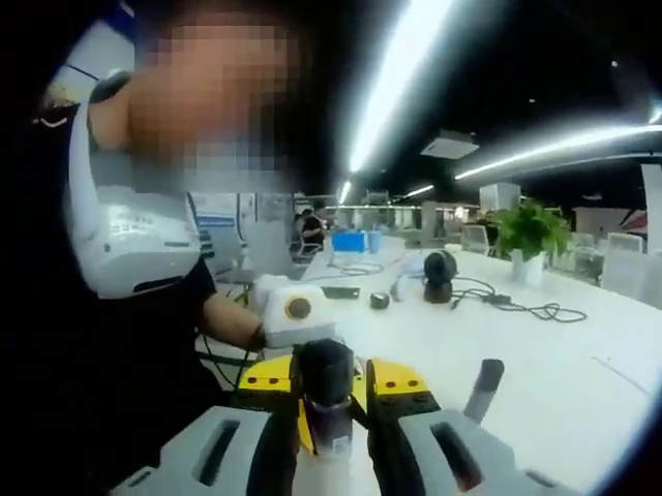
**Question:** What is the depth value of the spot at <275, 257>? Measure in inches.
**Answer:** Approx. 54.5 in

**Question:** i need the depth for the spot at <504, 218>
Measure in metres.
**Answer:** Approx. 0.627 m

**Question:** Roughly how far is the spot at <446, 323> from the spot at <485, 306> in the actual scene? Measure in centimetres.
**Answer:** Approx. 16.9 cm

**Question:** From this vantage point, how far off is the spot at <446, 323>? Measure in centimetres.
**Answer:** Approx. 41.5 cm

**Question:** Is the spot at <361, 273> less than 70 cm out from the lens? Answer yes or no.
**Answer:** No

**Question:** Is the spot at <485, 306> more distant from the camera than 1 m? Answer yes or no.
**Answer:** No

